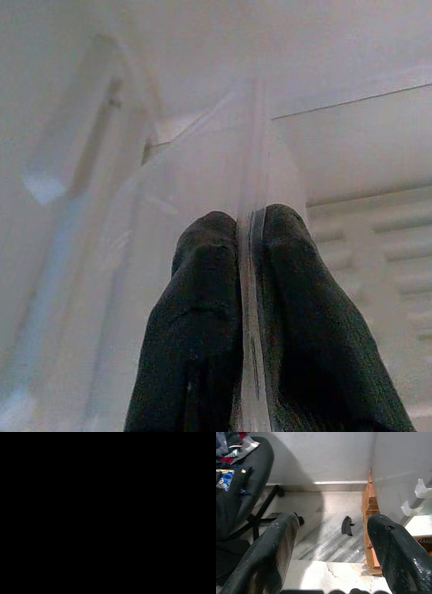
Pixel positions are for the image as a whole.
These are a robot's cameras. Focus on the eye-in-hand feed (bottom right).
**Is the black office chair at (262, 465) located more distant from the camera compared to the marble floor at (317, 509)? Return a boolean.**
False

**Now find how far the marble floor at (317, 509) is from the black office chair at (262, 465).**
Approx. 48 cm.

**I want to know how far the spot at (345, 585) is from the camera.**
Approx. 70 cm.

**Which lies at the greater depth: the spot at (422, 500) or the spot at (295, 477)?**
The spot at (295, 477).

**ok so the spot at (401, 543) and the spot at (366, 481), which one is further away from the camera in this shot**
The spot at (366, 481).

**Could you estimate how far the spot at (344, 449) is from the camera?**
Approx. 73 cm.

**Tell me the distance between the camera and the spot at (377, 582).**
Approx. 69 cm.

